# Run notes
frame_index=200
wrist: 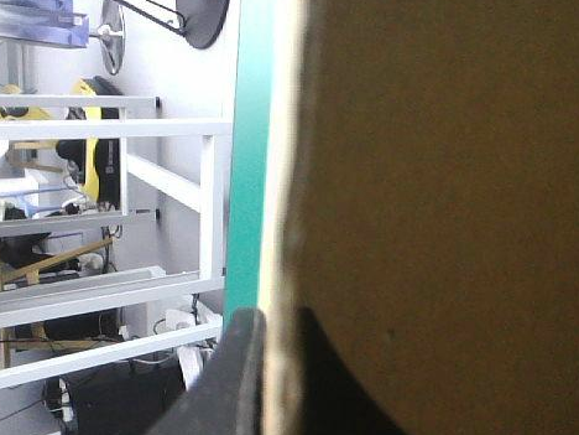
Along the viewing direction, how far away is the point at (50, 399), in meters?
3.09 m.

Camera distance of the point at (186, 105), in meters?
3.57 m.

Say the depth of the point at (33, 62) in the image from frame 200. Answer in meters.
5.95 m.

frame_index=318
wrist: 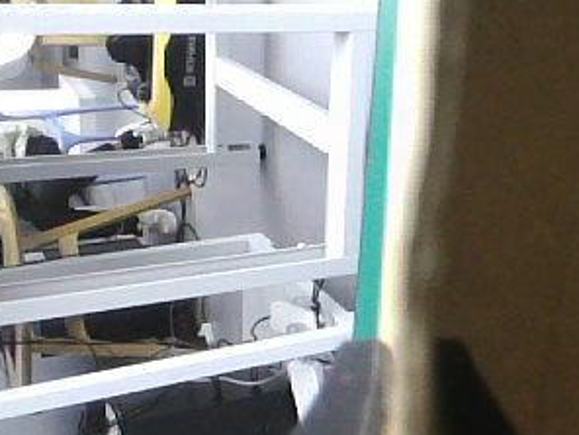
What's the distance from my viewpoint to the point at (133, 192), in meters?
5.30 m.

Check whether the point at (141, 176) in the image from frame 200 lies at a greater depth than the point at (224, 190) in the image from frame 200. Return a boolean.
True

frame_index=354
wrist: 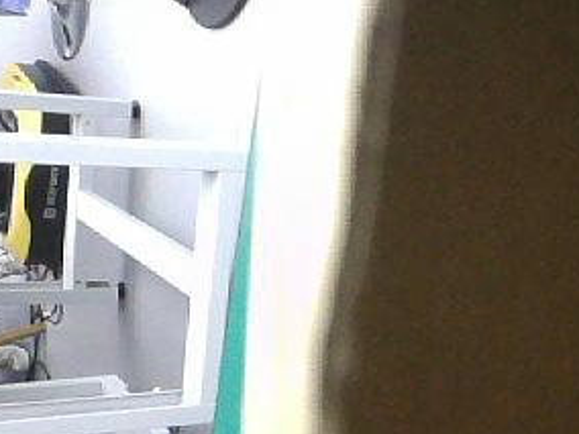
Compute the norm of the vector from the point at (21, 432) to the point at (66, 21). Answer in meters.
2.57 m.

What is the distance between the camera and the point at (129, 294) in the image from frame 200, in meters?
2.75 m.

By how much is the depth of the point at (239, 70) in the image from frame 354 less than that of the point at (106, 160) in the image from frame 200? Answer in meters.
1.53 m.

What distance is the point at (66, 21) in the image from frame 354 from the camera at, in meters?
4.73 m.

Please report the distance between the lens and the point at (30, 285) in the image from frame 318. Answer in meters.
2.75 m.

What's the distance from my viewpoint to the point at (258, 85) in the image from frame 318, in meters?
3.84 m.

